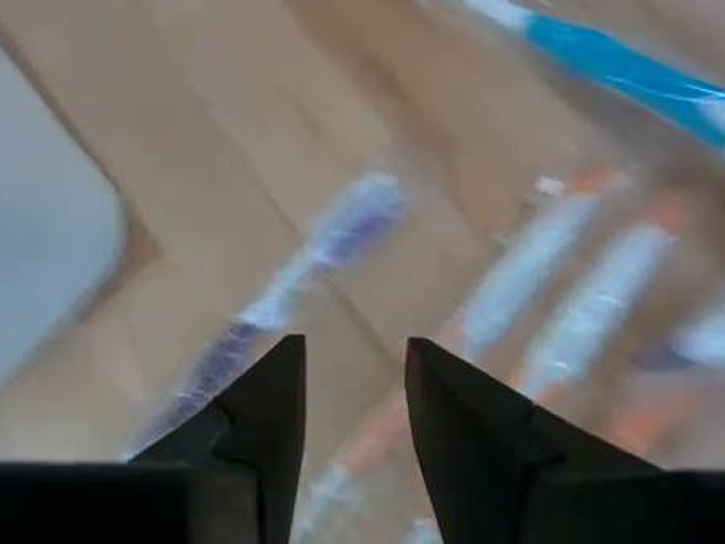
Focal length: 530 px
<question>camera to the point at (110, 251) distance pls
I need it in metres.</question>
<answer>approx. 0.180 m</answer>
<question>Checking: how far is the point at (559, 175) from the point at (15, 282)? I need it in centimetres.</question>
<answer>approx. 16.4 cm</answer>
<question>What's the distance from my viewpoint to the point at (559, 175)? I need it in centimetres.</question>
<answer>approx. 15.7 cm</answer>
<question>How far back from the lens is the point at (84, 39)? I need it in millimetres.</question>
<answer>approx. 182 mm</answer>
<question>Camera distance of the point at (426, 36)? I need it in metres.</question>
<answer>approx. 0.162 m</answer>
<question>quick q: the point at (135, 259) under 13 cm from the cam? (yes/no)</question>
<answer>no</answer>
